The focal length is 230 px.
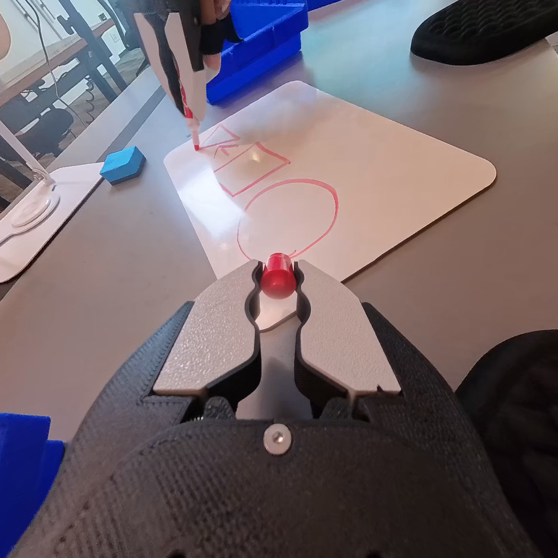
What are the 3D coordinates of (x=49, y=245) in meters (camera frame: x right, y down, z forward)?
(-0.300, -0.044, 0.306)

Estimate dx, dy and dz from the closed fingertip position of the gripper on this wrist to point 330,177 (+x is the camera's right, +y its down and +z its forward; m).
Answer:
(0.049, -0.088, 0.080)

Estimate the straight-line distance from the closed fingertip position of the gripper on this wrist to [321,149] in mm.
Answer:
172

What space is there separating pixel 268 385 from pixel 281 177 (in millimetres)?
199

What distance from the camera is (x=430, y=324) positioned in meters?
0.139

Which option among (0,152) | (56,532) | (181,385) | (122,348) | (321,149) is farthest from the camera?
(0,152)

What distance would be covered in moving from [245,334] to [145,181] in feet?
1.105

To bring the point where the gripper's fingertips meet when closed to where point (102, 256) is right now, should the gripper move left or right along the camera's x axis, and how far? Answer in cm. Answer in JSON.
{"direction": "left", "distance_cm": 19.7}

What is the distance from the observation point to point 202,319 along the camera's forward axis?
8.6 cm

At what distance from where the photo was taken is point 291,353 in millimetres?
153

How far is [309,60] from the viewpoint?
14.69 inches

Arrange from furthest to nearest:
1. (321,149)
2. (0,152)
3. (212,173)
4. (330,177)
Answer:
(0,152) > (212,173) > (321,149) > (330,177)

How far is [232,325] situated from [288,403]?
0.083 metres

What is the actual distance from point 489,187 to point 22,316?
44.7 centimetres

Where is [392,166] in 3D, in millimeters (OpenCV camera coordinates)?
(102, -100, 209)

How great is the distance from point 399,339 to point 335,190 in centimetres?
17.0

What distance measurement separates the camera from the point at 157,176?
0.320m

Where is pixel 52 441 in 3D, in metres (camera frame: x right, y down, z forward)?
(-0.151, 0.109, 0.156)

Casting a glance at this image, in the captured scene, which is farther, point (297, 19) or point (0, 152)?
point (0, 152)

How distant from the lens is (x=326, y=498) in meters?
0.042

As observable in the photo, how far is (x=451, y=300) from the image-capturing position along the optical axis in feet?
0.467

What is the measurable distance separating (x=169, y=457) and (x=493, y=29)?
1.399 ft

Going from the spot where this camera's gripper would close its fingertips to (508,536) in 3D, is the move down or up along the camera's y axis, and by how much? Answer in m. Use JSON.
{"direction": "down", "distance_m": 0.054}

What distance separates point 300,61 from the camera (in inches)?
14.95

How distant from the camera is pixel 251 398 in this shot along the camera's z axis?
0.479 ft

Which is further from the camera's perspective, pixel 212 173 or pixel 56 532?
pixel 212 173

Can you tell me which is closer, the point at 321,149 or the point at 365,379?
the point at 365,379
